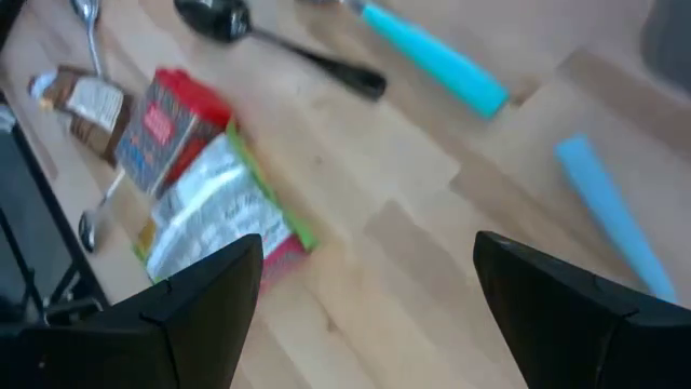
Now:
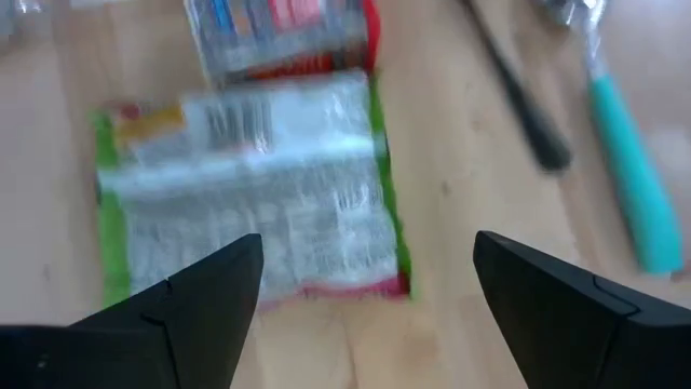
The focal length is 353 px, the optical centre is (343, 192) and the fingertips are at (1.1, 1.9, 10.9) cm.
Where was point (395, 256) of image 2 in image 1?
[285, 225]
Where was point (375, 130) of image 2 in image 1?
[243, 159]
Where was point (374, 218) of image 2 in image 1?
[255, 211]
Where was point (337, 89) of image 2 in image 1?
[205, 154]
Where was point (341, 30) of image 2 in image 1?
[189, 117]
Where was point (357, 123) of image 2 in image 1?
[225, 164]
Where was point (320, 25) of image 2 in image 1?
[177, 126]
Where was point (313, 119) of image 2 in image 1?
[195, 181]
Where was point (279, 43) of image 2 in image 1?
[167, 153]
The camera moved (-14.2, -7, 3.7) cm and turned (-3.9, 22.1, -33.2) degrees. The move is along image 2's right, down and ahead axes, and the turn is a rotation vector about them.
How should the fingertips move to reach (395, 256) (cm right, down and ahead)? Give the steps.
Match in image 1: (285, 225)
Lens distortion: small
With the camera's turn undone = (285, 225) rotated by (3.9, -22.1, 33.2) degrees = (133, 119)
Disparity in x = 133 - 395 = -262 px
Pixels from centre = 133 - 343 = -210 px
Depth = (focal length × move right - pixels from centre × move ahead) / disparity = (353 × (-14.2) - (-210) × 3.7) / (-262) = (-5012.6 - (-777)) / (-262) = -4235.6 / (-262) = 16.2 cm
Right of the camera = (x - centre x) × depth / focal length = (395 - 343) × 16.2 / 353 = 2.4 cm
Down from the camera = (y - centre y) × depth / focal length = (256 - 192) × 16.2 / 353 = 2.9 cm
From the fingertips = (right, down, depth) - fingertips = (2.4, 2.9, 16.2) - (1.1, 1.9, 10.9) = (1.3, 1.0, 5.3) cm
If I closed now, would that point be between the fingertips? no
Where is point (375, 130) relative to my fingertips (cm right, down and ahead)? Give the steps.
Match in image 1: (243, 159)
Lens distortion: small
With the camera's turn undone = (243, 159) rotated by (3.9, -22.1, 33.2) degrees = (128, 23)
Disparity in x = 128 - 375 = -247 px
Pixels from centre = 128 - 343 = -215 px
Depth = (focal length × move right - pixels from centre × move ahead) / disparity = (353 × (-14.2) - (-215) × 3.7) / (-247) = (-5012.6 - (-795.5)) / (-247) = -4217.1 / (-247) = 17.1 cm
Right of the camera = (x - centre x) × depth / focal length = (375 - 343) × 17.1 / 353 = 1.6 cm
Down from the camera = (y - centre y) × depth / focal length = (130 - 192) × 17.1 / 353 = -3.0 cm
From the fingertips = (right, down, depth) - fingertips = (1.6, -3.0, 17.1) - (1.1, 1.9, 10.9) = (0.5, -4.9, 6.2) cm
If I closed now, would that point be between the fingertips? no
